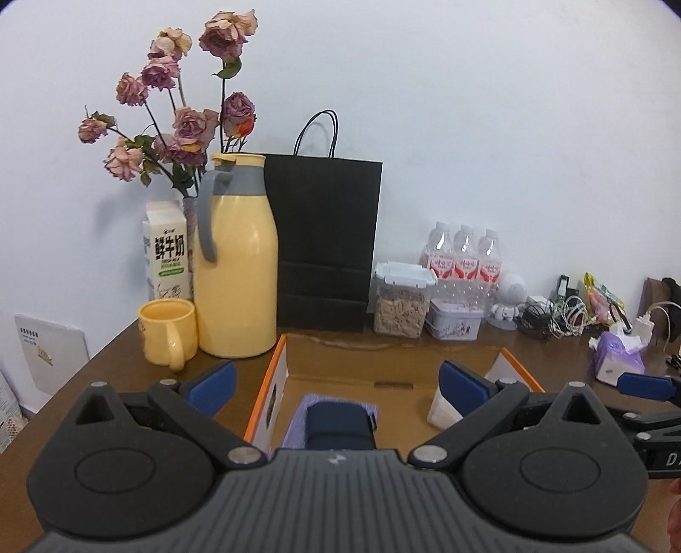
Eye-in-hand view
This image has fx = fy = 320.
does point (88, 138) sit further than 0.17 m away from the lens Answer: yes
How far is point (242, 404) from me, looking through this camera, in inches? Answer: ~14.6 in
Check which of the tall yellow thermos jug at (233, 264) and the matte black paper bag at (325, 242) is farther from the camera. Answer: the matte black paper bag
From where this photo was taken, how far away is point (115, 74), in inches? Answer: ~20.9 in
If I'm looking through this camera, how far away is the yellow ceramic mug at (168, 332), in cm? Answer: ~39.0 cm
